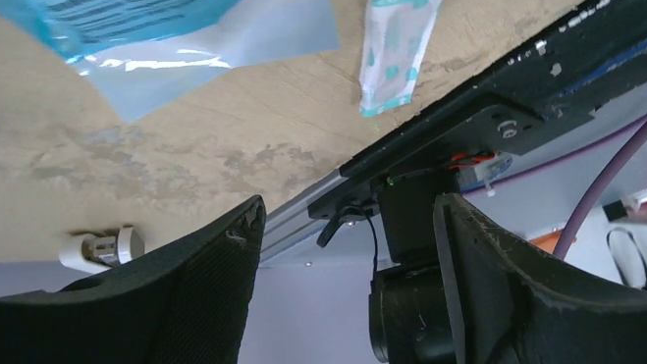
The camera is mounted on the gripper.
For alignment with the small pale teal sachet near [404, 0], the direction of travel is right.
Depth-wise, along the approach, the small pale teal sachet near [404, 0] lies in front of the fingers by 6.7cm.
